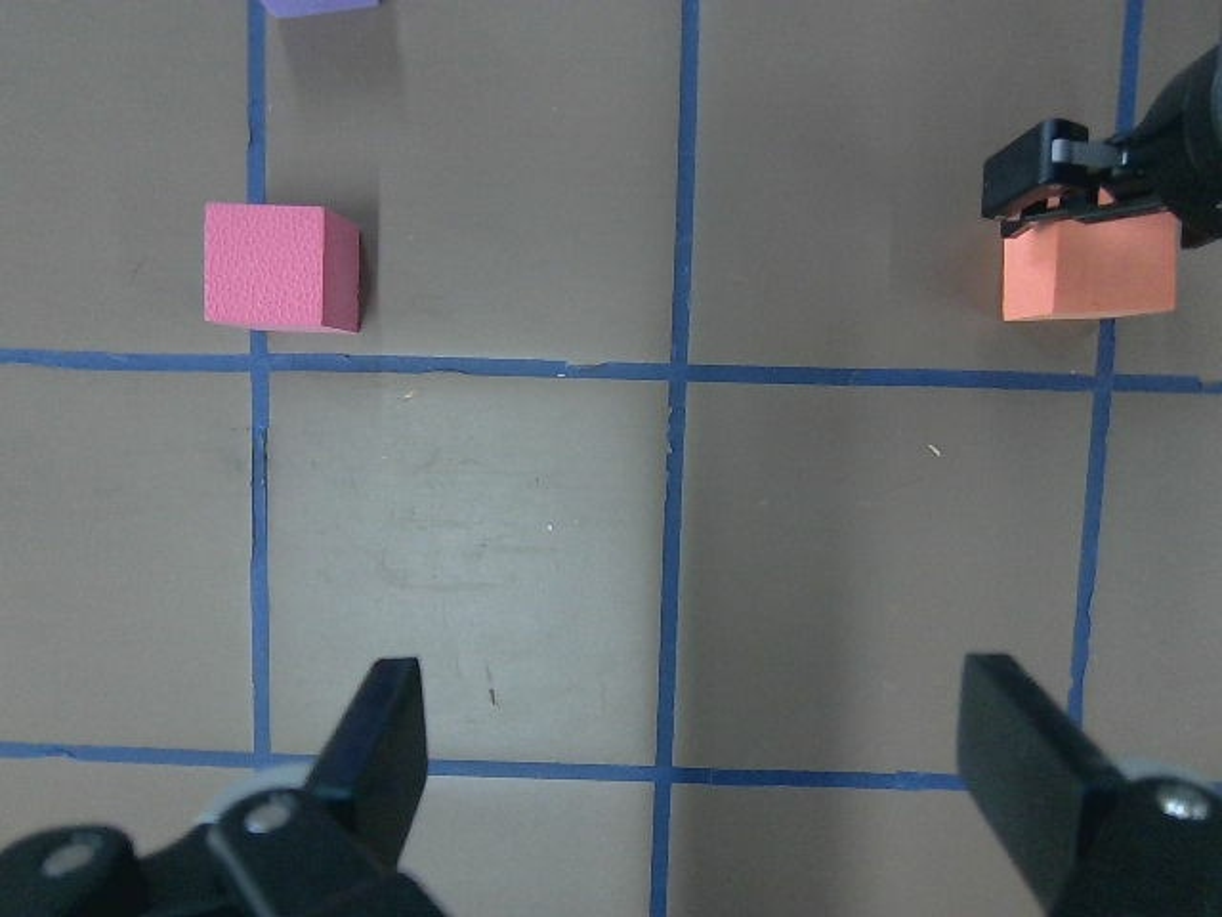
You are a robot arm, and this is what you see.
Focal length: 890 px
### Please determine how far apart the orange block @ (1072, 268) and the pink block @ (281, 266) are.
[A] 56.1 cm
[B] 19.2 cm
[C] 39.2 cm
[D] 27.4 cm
C

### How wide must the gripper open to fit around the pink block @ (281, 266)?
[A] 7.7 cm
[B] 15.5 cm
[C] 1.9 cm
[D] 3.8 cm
A

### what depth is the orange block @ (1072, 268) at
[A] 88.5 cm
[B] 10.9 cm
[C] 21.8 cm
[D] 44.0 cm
D

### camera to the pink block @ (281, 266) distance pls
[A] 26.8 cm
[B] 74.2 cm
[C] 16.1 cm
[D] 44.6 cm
D

